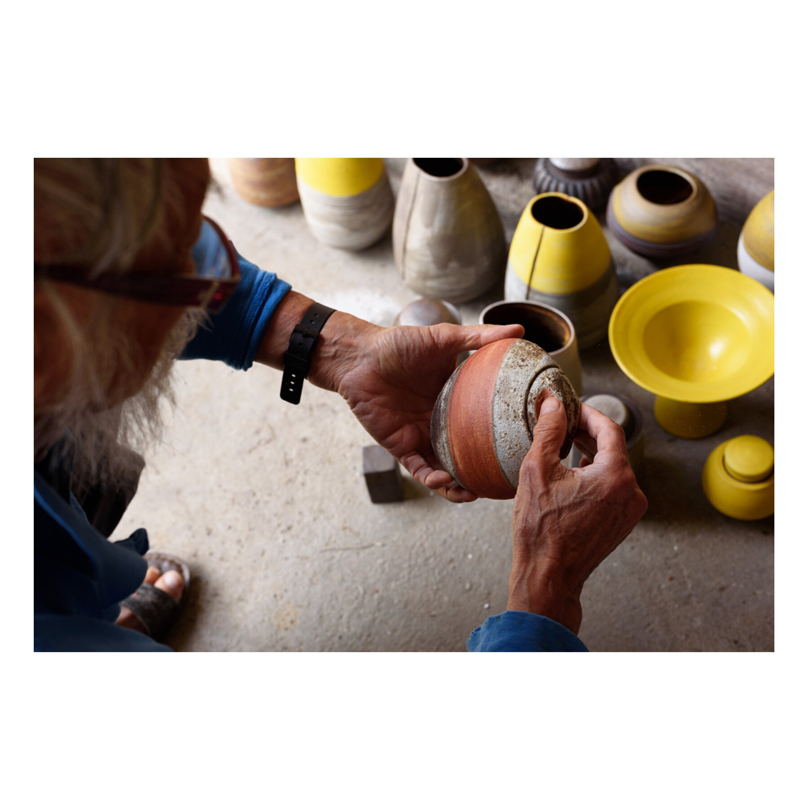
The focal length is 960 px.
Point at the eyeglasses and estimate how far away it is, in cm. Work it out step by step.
Pixel: (171, 287)
Endpoints: (36, 274), (238, 269)
Apparent span = sqrt((238 - 36)^2 + (274 - 269)^2) = 202 px
Actual span: about 14.1 cm
Distance = focal length * actual span / apparent span = 960 * 14.1 / 202 = 67.0 cm
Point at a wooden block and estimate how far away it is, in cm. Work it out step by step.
Pixel: (382, 475)
Endpoints: (371, 444), (392, 501)
Apparent span = sqrt((392 - 371)^2 + (501 - 444)^2) = 61 px
Actual span: about 7.7 cm
Distance = focal length * actual span / apparent span = 960 * 7.7 / 61 = 121.2 cm
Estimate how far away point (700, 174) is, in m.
1.38
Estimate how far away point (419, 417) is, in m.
0.94
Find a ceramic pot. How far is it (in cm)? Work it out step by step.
Pixel: (695, 343)
Endpoints: (667, 430), (717, 267)
Apparent span = sqrt((717 - 667)^2 + (430 - 267)^2) = 170 px
Actual span: about 19.2 cm
Distance = focal length * actual span / apparent span = 960 * 19.2 / 170 = 108.4 cm
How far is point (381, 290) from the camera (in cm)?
137.5
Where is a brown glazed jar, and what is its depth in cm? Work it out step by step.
Pixel: (497, 415)
Endpoints: (456, 481), (539, 347)
Apparent span = sqrt((539 - 456)^2 + (481 - 347)^2) = 158 px
Actual span: about 13.1 cm
Distance = focal length * actual span / apparent span = 960 * 13.1 / 158 = 79.6 cm
